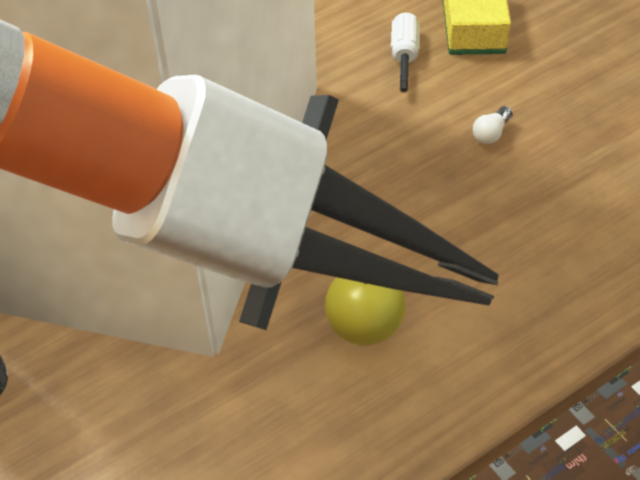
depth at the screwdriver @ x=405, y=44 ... 1.009 metres
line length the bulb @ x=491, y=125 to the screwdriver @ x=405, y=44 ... 0.131 metres
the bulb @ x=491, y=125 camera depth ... 0.939 metres
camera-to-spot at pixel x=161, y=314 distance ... 0.792 metres
